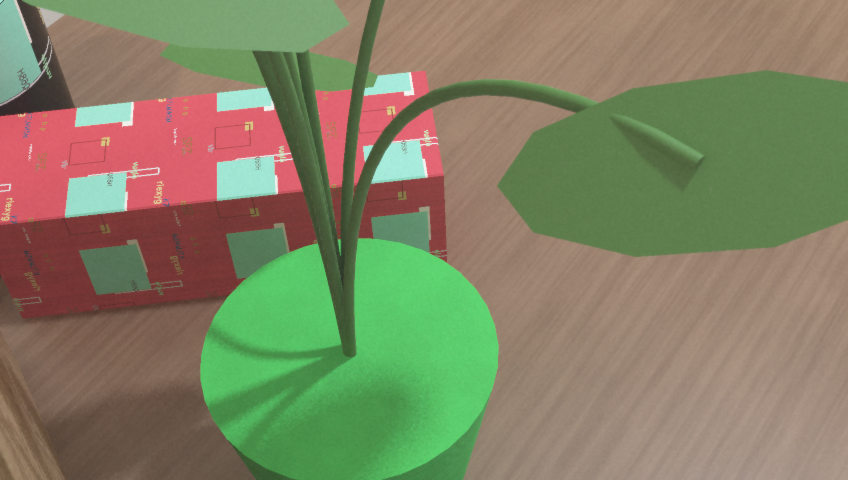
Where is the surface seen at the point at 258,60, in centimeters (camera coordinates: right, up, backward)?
(-4.8, 5.2, -34.3)

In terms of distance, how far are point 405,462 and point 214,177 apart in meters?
0.203

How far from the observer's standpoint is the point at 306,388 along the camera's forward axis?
1.479 ft

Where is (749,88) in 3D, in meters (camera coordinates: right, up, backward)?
(0.067, 0.031, -0.241)

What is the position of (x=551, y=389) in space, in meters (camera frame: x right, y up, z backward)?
(0.062, -0.072, -0.570)

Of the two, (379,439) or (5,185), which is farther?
(5,185)

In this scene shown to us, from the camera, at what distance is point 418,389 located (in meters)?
0.449

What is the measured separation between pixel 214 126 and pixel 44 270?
4.34 inches

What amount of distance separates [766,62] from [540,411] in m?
0.289

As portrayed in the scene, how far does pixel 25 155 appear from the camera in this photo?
585mm

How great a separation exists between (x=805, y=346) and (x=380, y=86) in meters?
0.250

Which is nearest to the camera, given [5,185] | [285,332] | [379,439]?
[379,439]

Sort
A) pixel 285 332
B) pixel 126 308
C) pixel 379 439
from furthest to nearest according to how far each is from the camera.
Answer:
pixel 126 308
pixel 285 332
pixel 379 439

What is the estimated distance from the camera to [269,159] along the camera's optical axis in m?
0.576

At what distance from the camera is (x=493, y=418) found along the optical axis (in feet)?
1.841

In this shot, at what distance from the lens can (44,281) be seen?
1.937 ft

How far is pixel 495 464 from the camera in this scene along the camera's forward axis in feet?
1.788

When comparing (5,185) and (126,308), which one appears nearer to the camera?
(5,185)

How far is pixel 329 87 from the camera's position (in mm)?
431

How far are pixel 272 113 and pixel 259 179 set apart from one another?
46mm

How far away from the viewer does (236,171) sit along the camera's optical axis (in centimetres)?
57.2

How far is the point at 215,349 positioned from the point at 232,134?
15.8 cm

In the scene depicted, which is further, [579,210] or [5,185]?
[5,185]
